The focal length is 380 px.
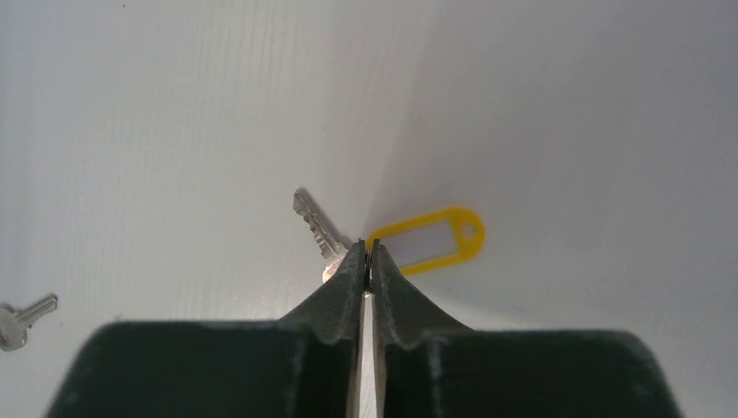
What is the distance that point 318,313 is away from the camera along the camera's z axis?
8.0cm

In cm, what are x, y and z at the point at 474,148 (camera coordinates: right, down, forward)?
(4.0, -2.3, 14.5)

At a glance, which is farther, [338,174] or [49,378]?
[49,378]

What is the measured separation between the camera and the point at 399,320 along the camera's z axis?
0.253 feet

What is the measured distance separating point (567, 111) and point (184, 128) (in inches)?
6.39

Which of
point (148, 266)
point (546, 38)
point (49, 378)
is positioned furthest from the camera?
point (49, 378)

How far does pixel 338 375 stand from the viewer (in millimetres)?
48

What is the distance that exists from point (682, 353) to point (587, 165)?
0.259ft

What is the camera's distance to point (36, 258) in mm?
202

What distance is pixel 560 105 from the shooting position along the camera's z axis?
13.6cm

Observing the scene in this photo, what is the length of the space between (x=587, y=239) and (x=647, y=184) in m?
0.028

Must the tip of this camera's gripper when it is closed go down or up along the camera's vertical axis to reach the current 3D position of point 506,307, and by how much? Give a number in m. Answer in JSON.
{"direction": "down", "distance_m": 0.023}

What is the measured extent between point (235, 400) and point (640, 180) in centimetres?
15.2

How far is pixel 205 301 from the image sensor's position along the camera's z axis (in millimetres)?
181

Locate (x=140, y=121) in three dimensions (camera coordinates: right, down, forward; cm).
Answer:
(-11.0, -4.2, 17.7)

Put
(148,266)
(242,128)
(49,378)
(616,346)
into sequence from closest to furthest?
(616,346) → (242,128) → (148,266) → (49,378)

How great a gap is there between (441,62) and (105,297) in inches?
7.96

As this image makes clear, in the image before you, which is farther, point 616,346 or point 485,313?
point 485,313

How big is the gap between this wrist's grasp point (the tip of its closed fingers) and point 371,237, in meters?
0.009

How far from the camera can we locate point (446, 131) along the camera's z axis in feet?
0.481

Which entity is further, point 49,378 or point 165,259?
point 49,378

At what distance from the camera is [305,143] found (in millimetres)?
160

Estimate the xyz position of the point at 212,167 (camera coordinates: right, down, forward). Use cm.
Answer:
(-7.3, -1.9, 17.1)

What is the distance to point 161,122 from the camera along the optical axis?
17.4 cm

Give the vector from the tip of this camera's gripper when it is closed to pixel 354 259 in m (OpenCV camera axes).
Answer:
(-0.004, -0.001, -0.027)

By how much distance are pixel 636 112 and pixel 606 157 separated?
1.8 cm

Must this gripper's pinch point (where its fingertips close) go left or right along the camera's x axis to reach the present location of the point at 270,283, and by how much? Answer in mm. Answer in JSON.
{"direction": "left", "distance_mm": 45}
